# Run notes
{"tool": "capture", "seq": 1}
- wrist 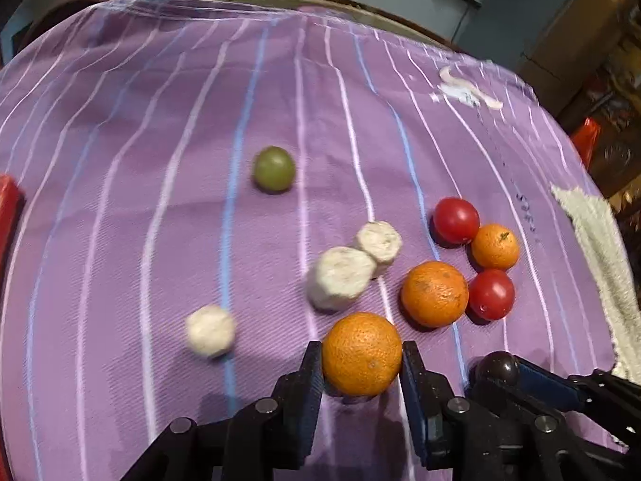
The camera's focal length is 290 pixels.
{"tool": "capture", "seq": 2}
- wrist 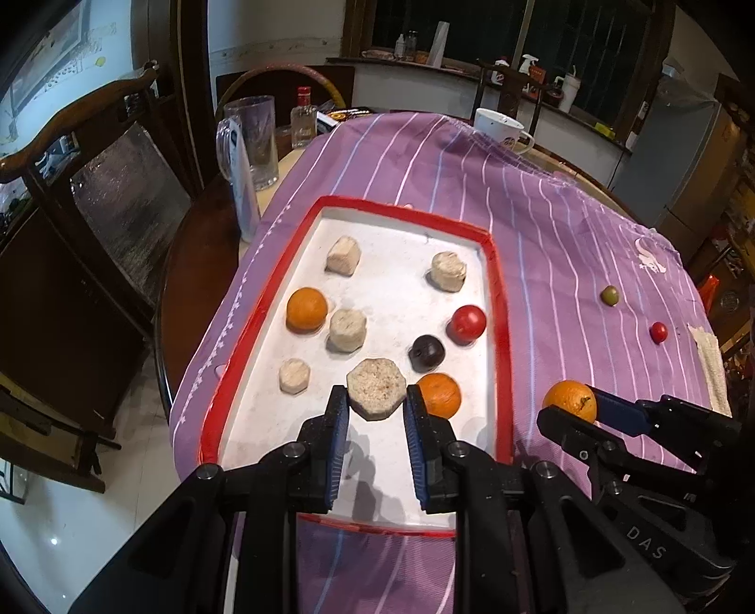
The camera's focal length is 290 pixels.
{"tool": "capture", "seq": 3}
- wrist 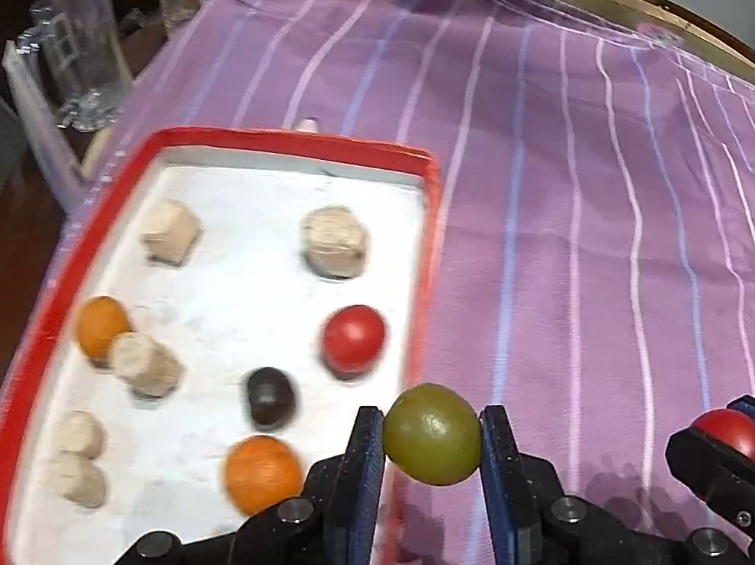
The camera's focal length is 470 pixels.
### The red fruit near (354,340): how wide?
3.0cm.

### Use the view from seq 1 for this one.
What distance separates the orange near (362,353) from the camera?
10.8cm.

